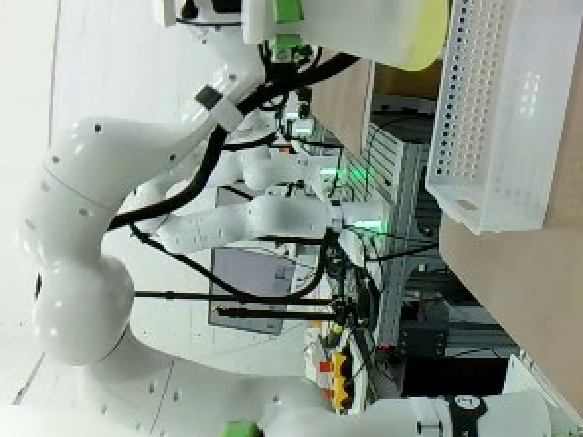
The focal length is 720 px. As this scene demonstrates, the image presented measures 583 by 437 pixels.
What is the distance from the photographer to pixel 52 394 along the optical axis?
381.1 centimetres

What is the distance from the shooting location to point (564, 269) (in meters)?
0.654

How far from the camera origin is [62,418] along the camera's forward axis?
3610mm

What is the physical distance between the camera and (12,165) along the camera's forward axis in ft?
13.027

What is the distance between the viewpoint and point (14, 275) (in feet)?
13.509

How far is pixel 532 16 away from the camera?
63.0 cm

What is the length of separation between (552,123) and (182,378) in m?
0.508

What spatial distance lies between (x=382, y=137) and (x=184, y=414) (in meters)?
1.271

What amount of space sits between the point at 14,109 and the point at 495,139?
12.225 ft

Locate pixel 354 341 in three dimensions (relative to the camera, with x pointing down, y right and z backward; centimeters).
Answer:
(37.9, 19.3, -220.2)

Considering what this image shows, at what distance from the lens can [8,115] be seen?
3900 mm

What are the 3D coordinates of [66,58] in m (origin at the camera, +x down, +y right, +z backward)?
(-0.898, -1.280, -3.864)

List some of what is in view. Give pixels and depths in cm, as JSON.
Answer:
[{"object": "basket", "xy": [504, 91], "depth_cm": 65.6}, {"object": "flask", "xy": [366, 14], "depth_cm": 61.2}, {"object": "yellow tint", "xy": [423, 14], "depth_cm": 60.9}]

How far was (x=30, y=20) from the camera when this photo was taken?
12.394 ft
